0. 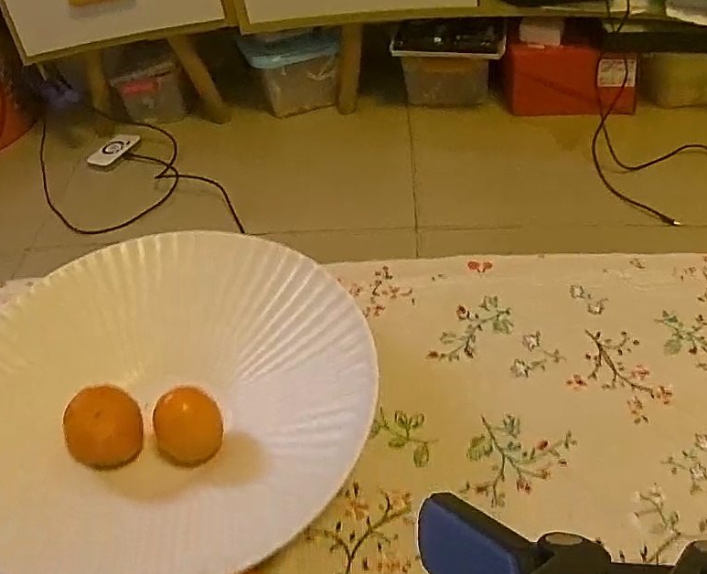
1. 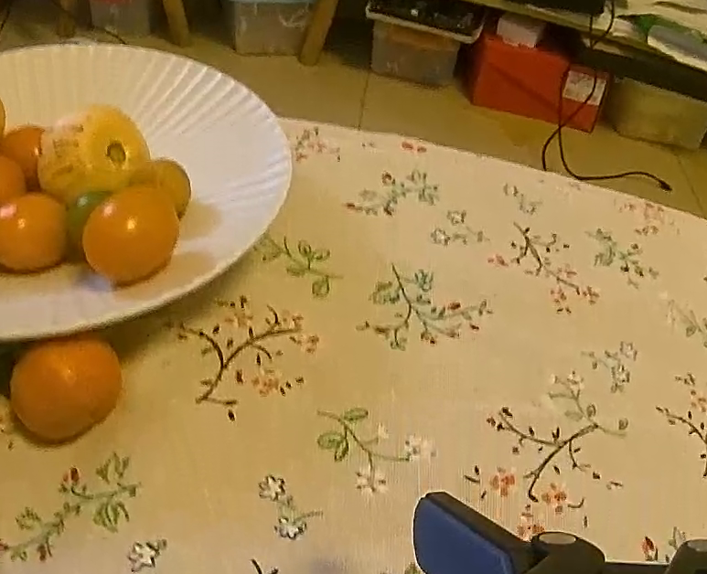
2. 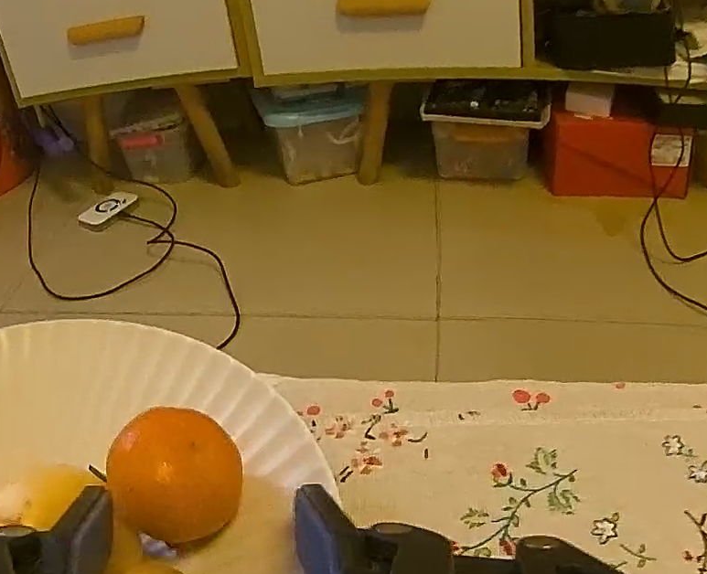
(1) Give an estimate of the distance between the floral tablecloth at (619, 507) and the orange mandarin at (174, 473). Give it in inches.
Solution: Approximately 5.7 inches.
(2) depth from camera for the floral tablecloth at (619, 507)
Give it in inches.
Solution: The depth is 8.1 inches.
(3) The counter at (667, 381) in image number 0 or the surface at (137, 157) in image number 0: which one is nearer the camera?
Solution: The counter at (667, 381) in image number 0 is closest.
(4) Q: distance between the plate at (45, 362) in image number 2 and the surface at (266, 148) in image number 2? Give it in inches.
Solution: 36.5 inches
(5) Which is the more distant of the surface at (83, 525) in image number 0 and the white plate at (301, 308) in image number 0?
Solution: Looks like the white plate at (301, 308) in image number 0.
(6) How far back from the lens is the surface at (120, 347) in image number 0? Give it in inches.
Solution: Its depth is about 13.6 inches.
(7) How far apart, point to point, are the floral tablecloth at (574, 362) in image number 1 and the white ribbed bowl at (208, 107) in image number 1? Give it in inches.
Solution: 7.9 inches
